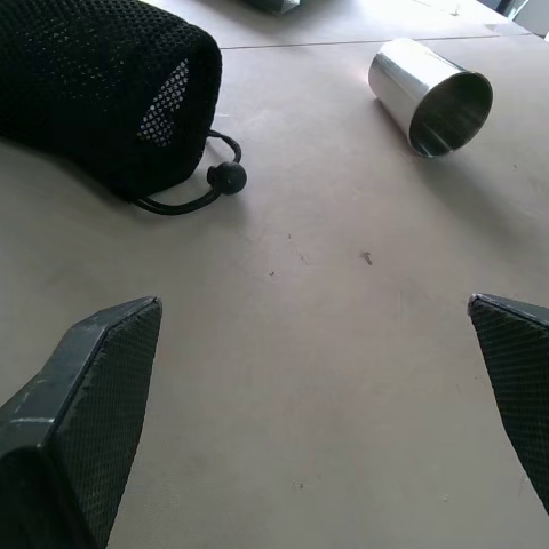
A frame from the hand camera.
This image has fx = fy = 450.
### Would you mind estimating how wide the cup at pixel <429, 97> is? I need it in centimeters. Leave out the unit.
5.3

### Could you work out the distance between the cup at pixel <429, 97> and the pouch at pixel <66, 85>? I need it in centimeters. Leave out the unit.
20.3

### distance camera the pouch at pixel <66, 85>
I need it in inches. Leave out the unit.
7.2

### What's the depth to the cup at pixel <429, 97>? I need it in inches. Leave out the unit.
10.7

